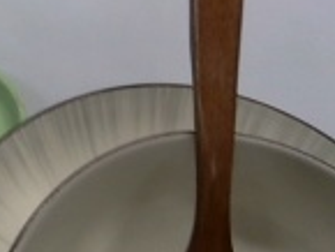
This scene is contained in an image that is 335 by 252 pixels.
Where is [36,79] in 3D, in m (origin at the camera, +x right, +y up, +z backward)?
(-0.062, 0.022, -0.230)

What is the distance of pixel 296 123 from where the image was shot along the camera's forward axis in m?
0.206

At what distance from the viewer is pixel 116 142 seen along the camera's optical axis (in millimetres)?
200

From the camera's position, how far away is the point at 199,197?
138 millimetres

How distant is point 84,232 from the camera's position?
5.77 inches

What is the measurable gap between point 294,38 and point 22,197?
0.538 feet

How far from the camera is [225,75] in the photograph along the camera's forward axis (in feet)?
0.452

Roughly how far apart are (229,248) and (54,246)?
0.046m

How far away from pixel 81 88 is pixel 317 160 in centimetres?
12.1

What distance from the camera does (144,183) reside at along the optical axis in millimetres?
148

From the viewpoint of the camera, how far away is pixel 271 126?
0.204 meters

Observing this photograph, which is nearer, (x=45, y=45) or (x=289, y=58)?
(x=45, y=45)

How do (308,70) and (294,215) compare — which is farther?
(308,70)

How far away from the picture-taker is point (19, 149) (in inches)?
7.12

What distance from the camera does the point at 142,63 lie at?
9.71 inches

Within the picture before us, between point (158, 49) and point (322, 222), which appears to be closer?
point (322, 222)

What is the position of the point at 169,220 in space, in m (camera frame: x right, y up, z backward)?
(0.000, -0.029, -0.160)

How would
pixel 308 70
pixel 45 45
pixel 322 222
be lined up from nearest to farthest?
pixel 322 222
pixel 45 45
pixel 308 70

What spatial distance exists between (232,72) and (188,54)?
118 millimetres

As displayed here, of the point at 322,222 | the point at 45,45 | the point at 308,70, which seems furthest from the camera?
the point at 308,70

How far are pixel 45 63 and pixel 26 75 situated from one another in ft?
0.037

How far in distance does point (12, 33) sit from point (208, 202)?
0.150 metres

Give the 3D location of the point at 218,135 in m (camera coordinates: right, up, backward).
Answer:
(0.013, -0.002, -0.138)
